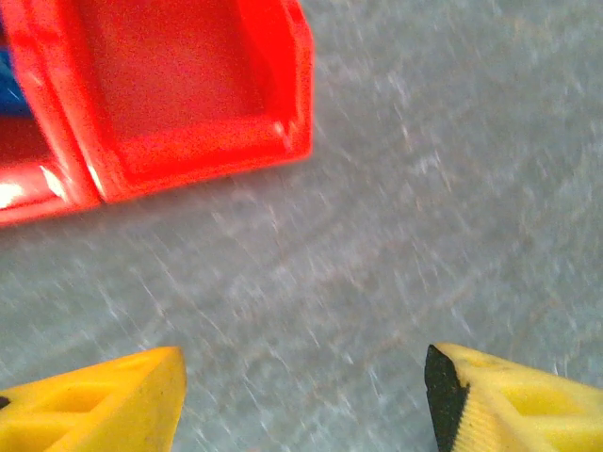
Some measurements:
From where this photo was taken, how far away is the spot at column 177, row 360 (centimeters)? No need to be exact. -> The spot at column 177, row 360 sits about 9cm away.
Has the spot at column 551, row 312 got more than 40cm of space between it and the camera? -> No.
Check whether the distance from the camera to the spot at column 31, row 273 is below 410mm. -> Yes.
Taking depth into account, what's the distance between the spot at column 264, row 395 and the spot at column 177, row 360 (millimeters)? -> Roughly 140mm in a straight line.
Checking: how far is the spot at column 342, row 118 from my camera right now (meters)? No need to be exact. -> That's 0.27m.
